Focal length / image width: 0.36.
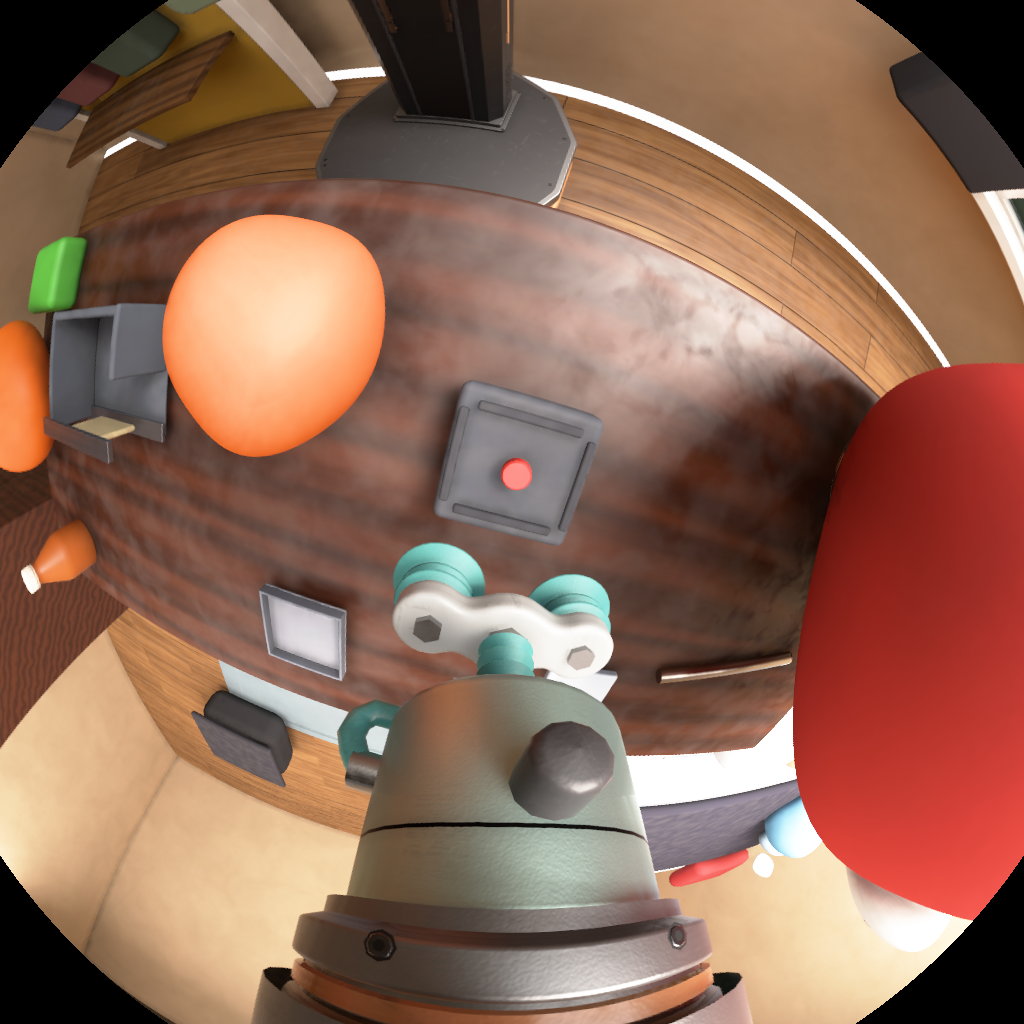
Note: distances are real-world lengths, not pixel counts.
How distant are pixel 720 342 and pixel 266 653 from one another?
524 mm

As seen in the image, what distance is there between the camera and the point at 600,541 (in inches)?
11.05

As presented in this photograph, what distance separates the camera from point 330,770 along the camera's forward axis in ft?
5.576

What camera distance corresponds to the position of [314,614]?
0.299m

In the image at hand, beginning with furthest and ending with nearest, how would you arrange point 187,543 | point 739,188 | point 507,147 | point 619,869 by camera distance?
point 739,188
point 507,147
point 187,543
point 619,869

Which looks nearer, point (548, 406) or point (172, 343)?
point (172, 343)

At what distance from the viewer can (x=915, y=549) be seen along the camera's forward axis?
88mm

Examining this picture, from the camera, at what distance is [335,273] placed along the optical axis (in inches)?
4.66

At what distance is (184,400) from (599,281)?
24.9 cm

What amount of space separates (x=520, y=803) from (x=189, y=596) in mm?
464

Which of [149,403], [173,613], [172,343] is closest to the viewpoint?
[172,343]

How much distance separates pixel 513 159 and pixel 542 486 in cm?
73.9

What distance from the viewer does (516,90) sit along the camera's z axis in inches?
16.59

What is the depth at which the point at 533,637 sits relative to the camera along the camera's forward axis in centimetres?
10.7

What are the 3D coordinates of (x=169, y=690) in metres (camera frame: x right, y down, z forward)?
(-2.314, 1.206, 1.535)

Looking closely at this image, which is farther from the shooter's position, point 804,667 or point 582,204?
point 582,204

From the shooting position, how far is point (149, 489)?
25.8 centimetres

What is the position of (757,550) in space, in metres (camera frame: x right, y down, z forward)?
(0.224, 0.035, 0.287)

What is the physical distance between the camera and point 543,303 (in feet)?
0.707

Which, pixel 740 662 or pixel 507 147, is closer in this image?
pixel 740 662

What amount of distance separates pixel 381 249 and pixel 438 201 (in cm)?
5.1

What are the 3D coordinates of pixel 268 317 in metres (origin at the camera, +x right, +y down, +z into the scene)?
(-0.092, -0.074, 0.106)

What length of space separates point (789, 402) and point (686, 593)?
189 millimetres
